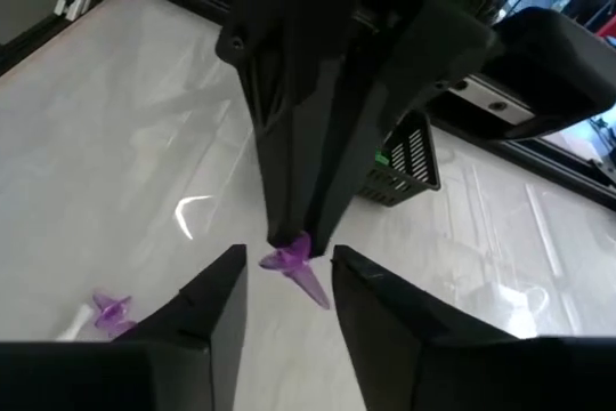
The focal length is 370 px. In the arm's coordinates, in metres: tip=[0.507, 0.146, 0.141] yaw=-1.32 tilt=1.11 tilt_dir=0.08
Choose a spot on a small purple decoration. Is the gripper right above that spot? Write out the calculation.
Small purple decoration: pixel (286, 260)
Going straight down, the gripper lands at: (300, 267)
Offset right in the image ≈ -0.006 m
Offset up in the image ≈ -0.004 m
Image right, in the arm's axes = (cos(yaw), sin(yaw)) = (cos(-1.32), sin(-1.32)) = (0.248, -0.969)
Image up, in the arm's axes = (-sin(yaw), cos(yaw)) = (0.969, 0.248)
Move = offset right * image right + offset up * image up = -0.006 * (0.248, -0.969) + (-0.004) * (0.969, 0.248) = (-0.005, 0.005) m
Goal = tip + move = (0.507, 0.146) + (-0.005, 0.005) = (0.502, 0.151) m
Distance to move = sqrt((-0.005)^2 + 0.005^2) = 0.007 m
Lined up (within 0.02 m)? 0.007 < 0.02, so yes
